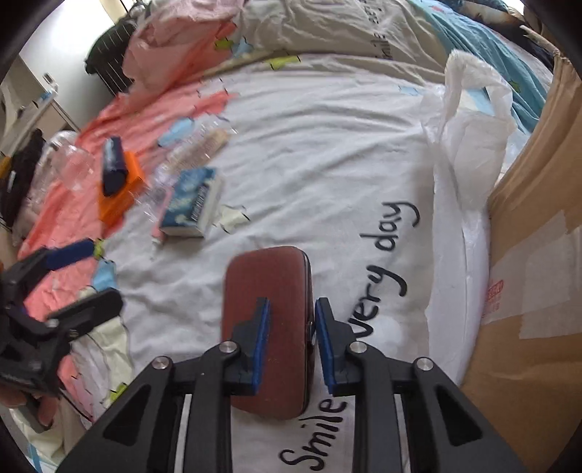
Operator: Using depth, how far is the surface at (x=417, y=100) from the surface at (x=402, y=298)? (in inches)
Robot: around 9.6 in
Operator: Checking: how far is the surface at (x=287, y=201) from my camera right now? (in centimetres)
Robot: around 17.5 cm
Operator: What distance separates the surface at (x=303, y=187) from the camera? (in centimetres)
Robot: around 17.6 cm
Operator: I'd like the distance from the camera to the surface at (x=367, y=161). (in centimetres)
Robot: around 17.4 cm
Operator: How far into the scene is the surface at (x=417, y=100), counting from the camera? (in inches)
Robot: around 7.9 in
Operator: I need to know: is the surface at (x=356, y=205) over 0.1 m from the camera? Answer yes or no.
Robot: yes
